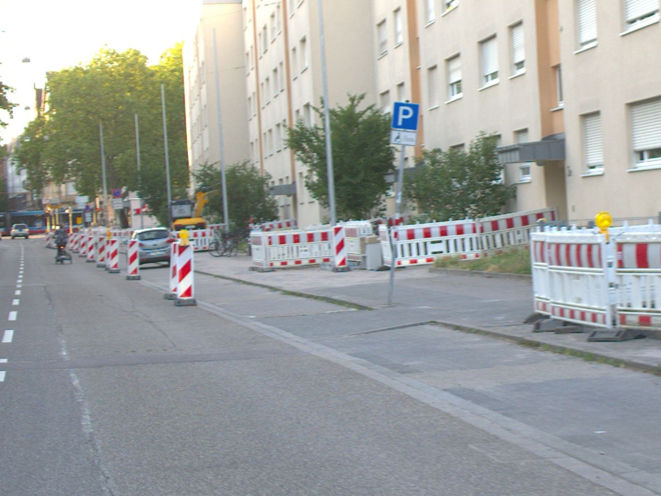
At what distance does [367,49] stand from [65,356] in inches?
1891

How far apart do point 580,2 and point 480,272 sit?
730 centimetres

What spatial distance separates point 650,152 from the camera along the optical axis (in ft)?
109

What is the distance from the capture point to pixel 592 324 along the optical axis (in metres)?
17.9

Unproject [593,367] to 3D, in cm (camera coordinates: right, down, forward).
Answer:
(249, 113, 1538)

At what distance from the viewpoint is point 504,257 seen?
130ft

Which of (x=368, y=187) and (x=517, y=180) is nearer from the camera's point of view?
(x=517, y=180)

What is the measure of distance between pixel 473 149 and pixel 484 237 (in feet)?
15.0

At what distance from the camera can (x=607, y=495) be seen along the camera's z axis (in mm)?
8841

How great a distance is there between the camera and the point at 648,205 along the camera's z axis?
33.1 meters

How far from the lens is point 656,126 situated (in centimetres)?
3287

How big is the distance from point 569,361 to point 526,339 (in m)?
2.14

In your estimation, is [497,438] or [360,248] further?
[360,248]

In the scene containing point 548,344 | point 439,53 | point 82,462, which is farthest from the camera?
point 439,53

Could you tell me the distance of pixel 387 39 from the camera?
66.5 meters

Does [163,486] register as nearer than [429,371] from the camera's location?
Yes

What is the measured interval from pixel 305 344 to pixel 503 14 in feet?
89.1

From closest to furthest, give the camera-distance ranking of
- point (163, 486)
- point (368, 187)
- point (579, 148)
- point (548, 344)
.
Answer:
point (163, 486) < point (548, 344) < point (579, 148) < point (368, 187)

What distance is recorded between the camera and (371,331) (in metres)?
21.2

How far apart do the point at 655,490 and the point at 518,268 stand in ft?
77.6

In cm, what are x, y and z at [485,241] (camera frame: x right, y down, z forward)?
(376, -15, 3971)

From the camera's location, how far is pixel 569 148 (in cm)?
3798

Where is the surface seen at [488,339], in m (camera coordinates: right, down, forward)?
(1.84, 1.06, 19.05)
